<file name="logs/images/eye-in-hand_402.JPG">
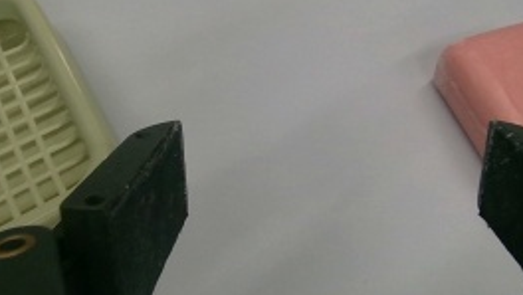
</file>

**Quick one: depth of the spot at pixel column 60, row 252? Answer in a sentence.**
The depth is 7.0 centimeters.

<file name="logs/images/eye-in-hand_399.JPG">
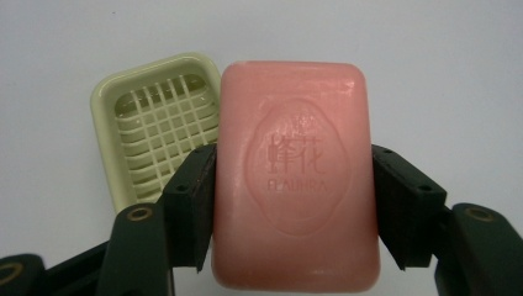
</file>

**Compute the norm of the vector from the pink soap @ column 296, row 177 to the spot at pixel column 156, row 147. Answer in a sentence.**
It's about 12.5 centimeters.

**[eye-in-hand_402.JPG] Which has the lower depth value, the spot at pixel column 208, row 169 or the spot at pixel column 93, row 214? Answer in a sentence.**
I'd say the spot at pixel column 93, row 214.

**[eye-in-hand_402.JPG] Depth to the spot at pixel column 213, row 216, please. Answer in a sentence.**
That's 18.1 centimeters.

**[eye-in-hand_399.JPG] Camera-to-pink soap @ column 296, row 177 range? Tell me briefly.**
Roughly 8.2 centimeters.

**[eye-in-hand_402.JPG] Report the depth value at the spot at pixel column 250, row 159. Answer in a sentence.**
I'd say 19.3 centimeters.

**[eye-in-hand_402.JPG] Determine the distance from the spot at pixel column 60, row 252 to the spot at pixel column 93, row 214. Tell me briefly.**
approx 0.9 centimeters

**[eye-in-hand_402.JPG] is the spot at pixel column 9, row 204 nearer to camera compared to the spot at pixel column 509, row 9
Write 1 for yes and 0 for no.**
1

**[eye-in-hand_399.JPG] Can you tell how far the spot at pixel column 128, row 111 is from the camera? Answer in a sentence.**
The spot at pixel column 128, row 111 sits about 18.5 centimeters away.

